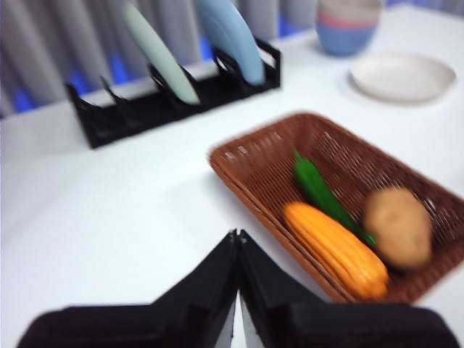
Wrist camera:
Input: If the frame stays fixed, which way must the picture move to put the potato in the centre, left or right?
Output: Left.
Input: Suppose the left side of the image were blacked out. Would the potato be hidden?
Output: No.
